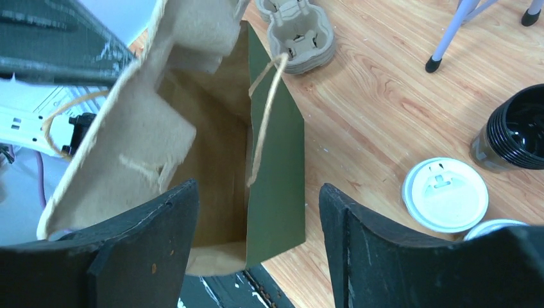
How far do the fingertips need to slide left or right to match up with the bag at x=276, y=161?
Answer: 1.3 cm right.
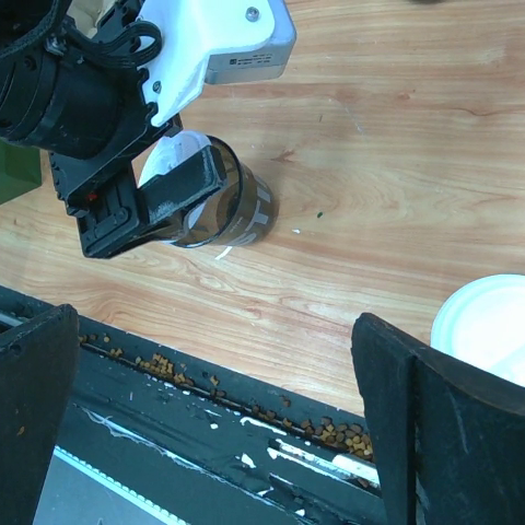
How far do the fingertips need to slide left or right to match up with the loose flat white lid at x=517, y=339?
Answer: 18.3 cm right.
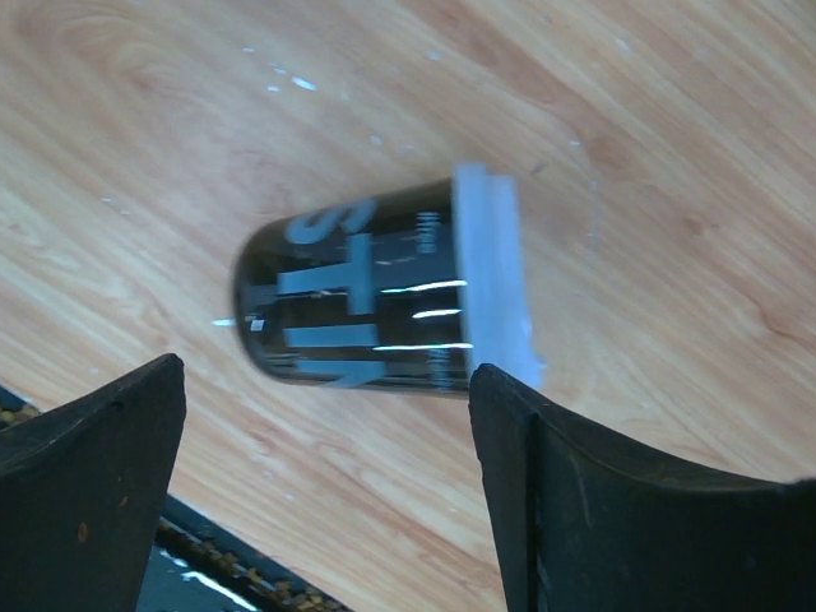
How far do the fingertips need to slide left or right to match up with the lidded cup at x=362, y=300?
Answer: 1.1 cm right.
